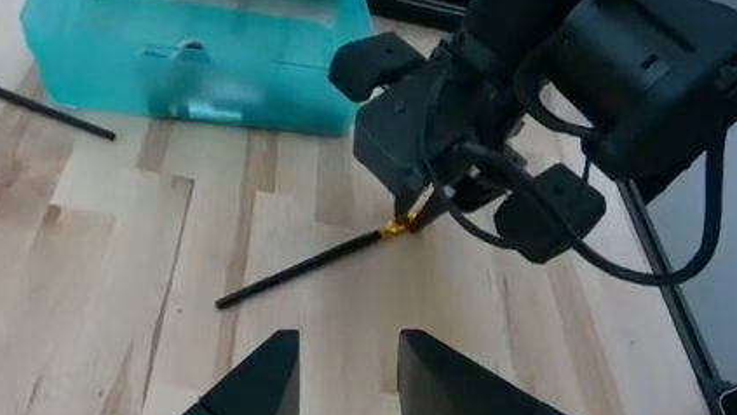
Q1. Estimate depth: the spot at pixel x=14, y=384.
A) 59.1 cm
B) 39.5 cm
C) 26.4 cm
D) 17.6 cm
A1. C

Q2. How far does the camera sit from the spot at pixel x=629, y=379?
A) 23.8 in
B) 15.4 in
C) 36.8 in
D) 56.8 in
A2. B

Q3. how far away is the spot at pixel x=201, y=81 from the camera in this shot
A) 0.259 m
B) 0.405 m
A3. B

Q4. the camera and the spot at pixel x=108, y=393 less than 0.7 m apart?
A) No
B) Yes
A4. B

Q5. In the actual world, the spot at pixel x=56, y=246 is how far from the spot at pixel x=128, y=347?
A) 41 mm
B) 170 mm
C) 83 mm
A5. C

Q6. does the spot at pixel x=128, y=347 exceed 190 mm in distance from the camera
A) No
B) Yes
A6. B

